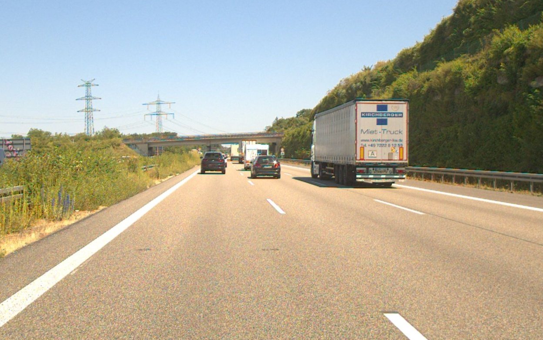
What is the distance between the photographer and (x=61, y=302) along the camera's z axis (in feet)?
23.6

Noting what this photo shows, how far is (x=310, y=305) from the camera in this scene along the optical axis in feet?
24.1

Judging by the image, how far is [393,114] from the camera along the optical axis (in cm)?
3264

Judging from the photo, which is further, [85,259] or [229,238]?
[229,238]

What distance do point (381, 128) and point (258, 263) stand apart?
23.3 meters

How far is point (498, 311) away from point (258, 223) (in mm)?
9187

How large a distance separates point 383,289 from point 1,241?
641cm

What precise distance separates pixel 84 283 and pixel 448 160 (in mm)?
40412

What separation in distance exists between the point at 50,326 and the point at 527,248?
28.1 feet

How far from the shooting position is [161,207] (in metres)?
20.6

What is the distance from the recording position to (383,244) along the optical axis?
12.4 metres

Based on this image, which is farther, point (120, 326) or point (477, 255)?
point (477, 255)

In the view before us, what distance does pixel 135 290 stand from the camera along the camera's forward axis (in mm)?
8011

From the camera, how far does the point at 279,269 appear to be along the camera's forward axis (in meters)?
9.58

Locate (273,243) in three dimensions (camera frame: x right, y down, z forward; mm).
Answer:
(21, 1227, 12338)

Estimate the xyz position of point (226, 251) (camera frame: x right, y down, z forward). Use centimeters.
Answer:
(-73, 125, 1137)

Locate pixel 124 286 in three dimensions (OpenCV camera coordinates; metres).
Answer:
(-1.73, 1.31, 8.27)

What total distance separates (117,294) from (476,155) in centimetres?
3805

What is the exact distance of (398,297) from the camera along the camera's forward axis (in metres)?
7.71

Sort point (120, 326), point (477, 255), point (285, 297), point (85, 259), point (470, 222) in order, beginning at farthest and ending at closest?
point (470, 222) → point (477, 255) → point (85, 259) → point (285, 297) → point (120, 326)

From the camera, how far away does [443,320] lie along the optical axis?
675 centimetres

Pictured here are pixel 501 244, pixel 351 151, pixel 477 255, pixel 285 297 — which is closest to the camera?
pixel 285 297

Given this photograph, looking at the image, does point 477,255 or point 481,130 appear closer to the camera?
point 477,255
